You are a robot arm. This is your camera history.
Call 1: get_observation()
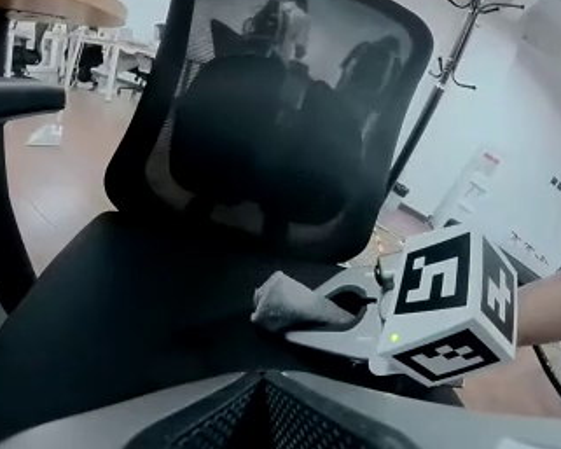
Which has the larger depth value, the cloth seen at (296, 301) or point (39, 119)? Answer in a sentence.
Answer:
Out of the cloth seen at (296, 301) and point (39, 119), the one further from the camera is point (39, 119).
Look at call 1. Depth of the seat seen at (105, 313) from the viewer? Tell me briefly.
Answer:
The depth of the seat seen at (105, 313) is 20.2 cm.
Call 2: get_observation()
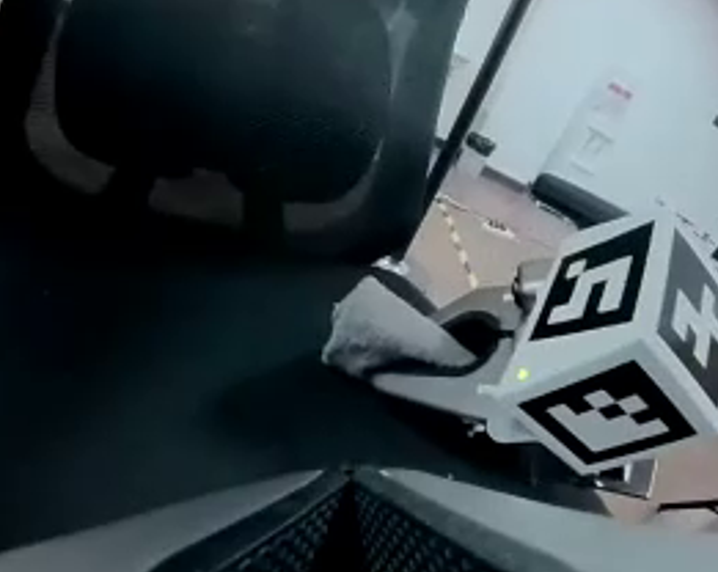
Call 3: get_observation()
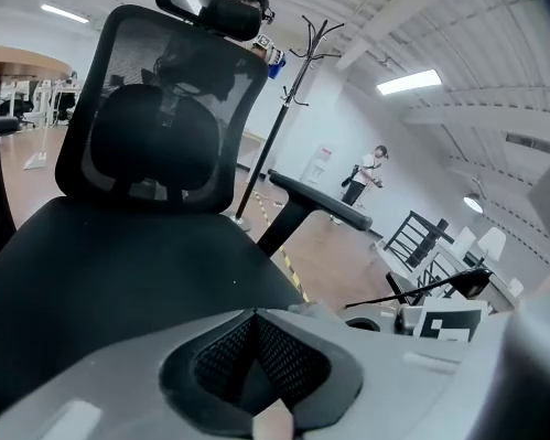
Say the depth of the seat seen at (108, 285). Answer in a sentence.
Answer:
Along the camera's viewing axis, the seat seen at (108, 285) is 13.8 cm out.
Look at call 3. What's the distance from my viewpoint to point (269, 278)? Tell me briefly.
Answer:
From the lens, point (269, 278) is about 30.1 cm away.
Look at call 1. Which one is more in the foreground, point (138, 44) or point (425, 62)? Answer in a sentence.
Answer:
For point (138, 44) versus point (425, 62), closer to the camera is point (425, 62).
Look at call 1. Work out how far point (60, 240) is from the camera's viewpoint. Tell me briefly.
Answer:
Point (60, 240) lies at roughly 80.6 cm from the camera.
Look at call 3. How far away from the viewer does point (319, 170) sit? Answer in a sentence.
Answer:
Relative to the camera, point (319, 170) sits at a depth of 340.4 cm.
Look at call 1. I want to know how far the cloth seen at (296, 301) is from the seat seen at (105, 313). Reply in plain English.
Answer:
Straight-line distance, the cloth seen at (296, 301) to the seat seen at (105, 313): 17.7 cm.
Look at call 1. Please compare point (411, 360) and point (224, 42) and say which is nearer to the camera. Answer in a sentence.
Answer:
Looking at point (411, 360) and point (224, 42), what sits nearer the lens is point (411, 360).
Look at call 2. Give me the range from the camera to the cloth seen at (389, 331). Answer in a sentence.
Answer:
Looking through the camera, the cloth seen at (389, 331) is about 24.2 cm away.
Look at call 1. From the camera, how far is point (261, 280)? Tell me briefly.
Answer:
Point (261, 280) sits 36.1 cm from the camera.
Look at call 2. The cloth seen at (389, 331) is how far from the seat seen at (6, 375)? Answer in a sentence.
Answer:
The direct distance between the seat seen at (6, 375) and the cloth seen at (389, 331) works out to 22.1 cm.
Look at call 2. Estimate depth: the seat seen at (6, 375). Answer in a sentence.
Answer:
The distance between the lens and the seat seen at (6, 375) is 18.4 cm.
